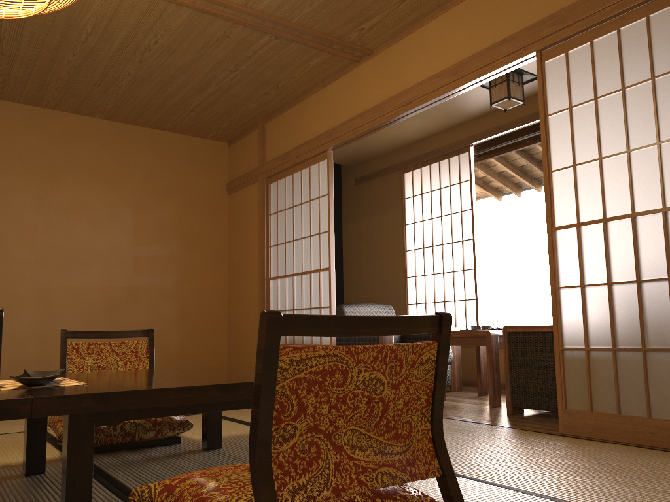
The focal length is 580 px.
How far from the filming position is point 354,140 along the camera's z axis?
435 centimetres

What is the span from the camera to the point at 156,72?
4429 millimetres

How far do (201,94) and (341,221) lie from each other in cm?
281

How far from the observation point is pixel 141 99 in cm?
491

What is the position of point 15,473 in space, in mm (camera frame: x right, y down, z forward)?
(-1207, 797, 2190)

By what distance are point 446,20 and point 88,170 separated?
342 cm

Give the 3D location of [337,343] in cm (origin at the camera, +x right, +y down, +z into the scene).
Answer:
(2, 68, 488)

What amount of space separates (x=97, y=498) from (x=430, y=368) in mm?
1202

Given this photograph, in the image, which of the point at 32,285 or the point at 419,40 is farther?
the point at 32,285

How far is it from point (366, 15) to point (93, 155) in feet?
9.63

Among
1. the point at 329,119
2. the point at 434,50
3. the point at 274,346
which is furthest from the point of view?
the point at 329,119

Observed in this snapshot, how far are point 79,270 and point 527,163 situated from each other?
4803 millimetres

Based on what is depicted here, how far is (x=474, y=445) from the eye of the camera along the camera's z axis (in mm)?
2549

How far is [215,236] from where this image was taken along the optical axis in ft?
19.3

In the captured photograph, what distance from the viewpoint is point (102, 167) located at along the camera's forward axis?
5301 millimetres

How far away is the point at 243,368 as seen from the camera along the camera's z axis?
2.54 m

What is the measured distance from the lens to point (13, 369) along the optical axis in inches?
186

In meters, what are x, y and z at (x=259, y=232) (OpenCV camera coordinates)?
(-0.70, -0.28, 5.38)

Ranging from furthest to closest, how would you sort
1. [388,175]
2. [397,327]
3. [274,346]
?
[388,175] > [397,327] > [274,346]

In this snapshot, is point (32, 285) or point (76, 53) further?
point (32, 285)

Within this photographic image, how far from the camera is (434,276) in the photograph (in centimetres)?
587

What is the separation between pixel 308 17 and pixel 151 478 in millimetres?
2879

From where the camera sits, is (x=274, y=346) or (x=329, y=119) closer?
(x=274, y=346)
